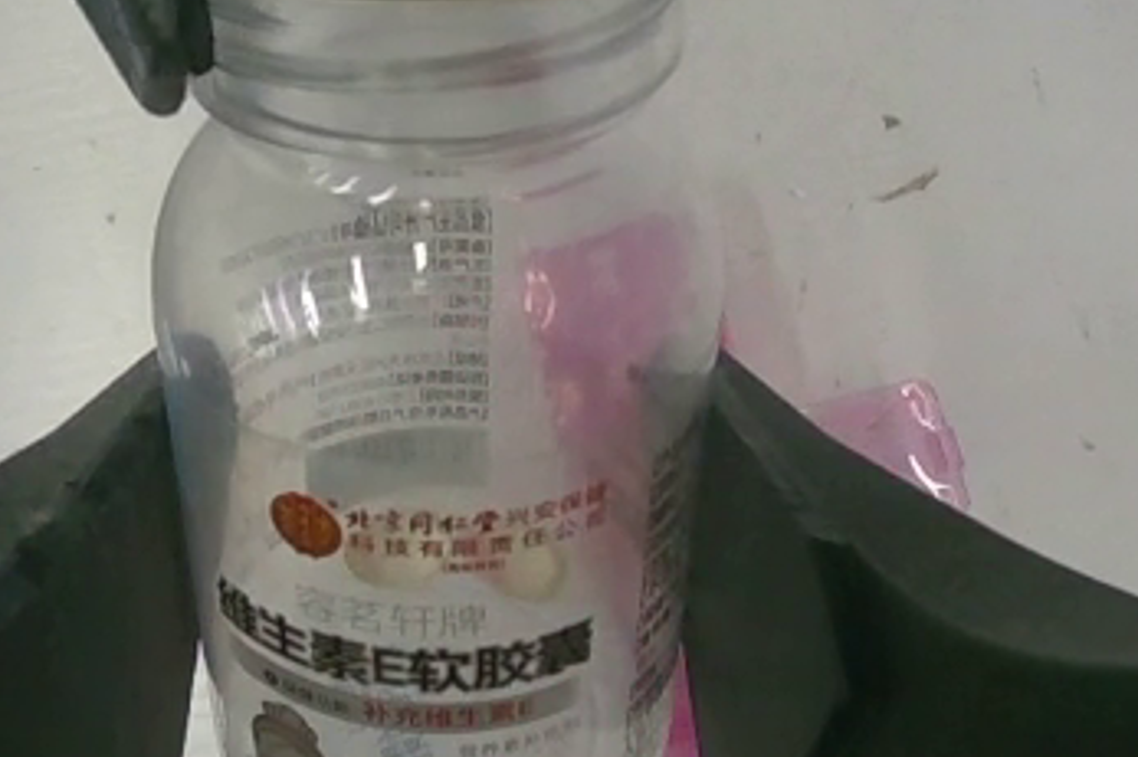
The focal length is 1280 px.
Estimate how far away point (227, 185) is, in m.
0.10
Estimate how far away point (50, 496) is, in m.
0.10
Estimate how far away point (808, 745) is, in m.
0.09
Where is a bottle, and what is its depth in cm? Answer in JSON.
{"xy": [441, 267], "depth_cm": 10.0}
